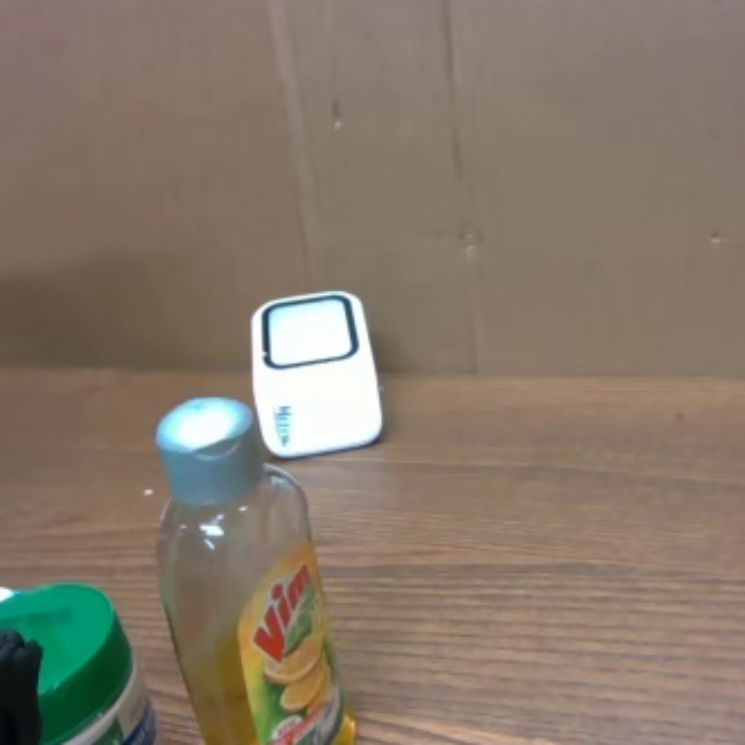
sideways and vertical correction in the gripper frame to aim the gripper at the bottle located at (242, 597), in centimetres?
6.0 cm left; 8.6 cm down

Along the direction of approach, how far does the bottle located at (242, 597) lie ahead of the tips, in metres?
Around 0.119 m

